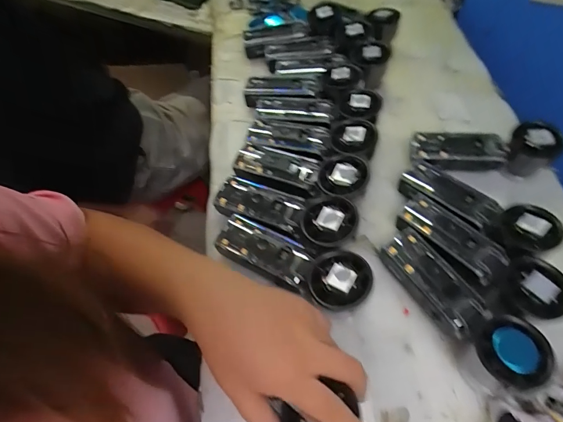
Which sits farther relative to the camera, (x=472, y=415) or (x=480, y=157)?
(x=480, y=157)

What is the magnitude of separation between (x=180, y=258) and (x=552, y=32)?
824 millimetres

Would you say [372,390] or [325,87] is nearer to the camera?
[372,390]

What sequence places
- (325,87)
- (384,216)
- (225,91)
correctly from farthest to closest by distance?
(225,91), (325,87), (384,216)

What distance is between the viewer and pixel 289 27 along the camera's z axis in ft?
1.95

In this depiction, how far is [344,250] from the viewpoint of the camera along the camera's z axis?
33.4 cm

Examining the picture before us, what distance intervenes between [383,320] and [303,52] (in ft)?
1.41

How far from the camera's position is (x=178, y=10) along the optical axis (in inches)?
29.13

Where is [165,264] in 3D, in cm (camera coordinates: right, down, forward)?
(-9.4, 4.4, 28.4)

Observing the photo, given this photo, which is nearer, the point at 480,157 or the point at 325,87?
the point at 480,157

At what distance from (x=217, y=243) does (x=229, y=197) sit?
2.32 inches

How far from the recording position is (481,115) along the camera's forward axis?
0.53 meters

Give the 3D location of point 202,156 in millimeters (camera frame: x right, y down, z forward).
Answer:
(-185, -127, 817)

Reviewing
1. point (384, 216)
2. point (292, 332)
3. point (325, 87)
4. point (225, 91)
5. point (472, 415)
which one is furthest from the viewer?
point (225, 91)

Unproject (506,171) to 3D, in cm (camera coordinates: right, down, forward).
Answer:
(28.6, -5.1, 43.6)

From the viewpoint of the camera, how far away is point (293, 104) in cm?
48.7

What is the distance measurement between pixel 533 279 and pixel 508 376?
8.9cm

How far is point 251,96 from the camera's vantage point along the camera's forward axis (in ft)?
1.64

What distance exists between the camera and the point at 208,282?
0.27 meters

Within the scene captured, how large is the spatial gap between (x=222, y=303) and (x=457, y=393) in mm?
230

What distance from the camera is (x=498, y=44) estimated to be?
696 millimetres

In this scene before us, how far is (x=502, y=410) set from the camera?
28.7cm

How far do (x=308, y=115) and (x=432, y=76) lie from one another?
0.21 m
